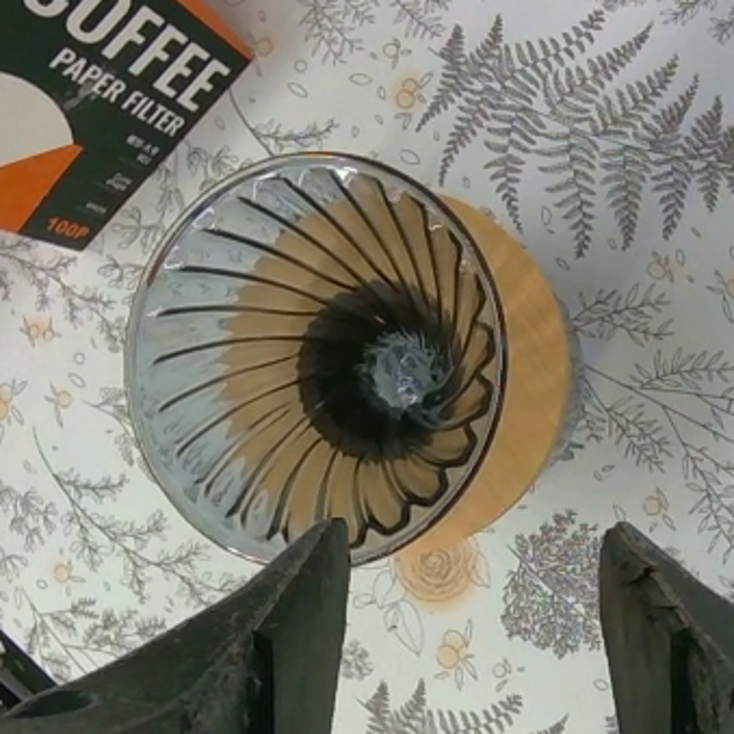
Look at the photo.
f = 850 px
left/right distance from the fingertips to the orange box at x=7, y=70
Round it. Around 0.18 m left.
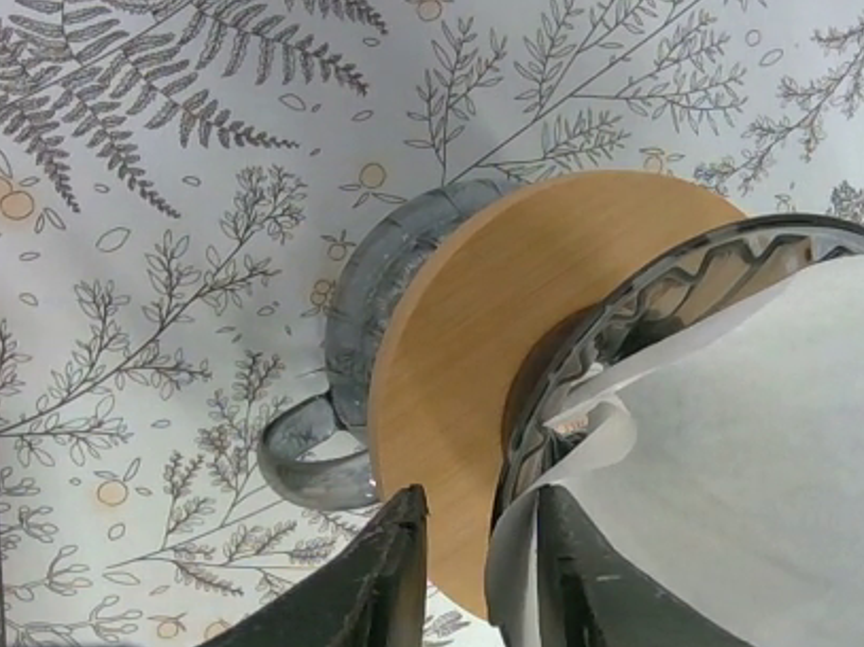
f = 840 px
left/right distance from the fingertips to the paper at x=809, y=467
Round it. Around 0.06 m right.
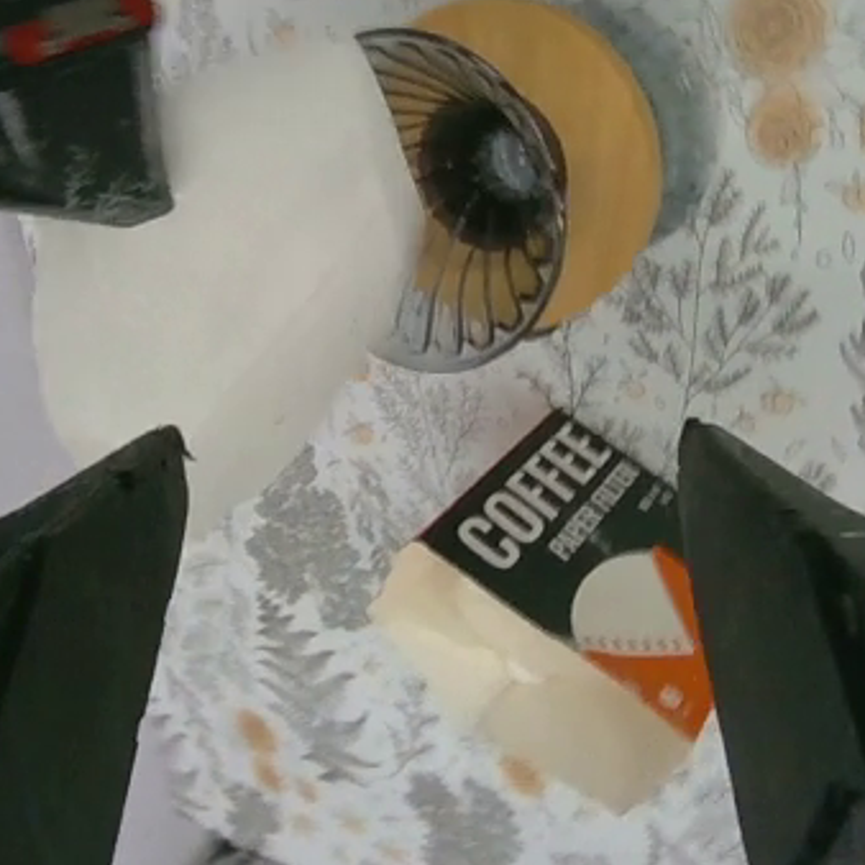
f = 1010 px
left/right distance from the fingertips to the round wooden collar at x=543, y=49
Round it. Around 0.04 m right.
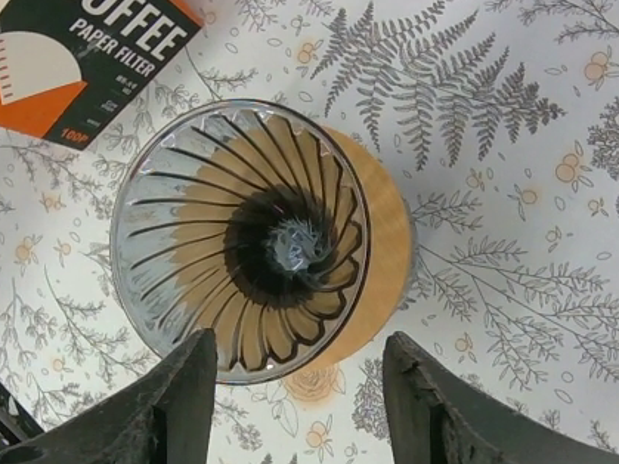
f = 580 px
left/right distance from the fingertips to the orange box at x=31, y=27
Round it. Around 0.15 m left.
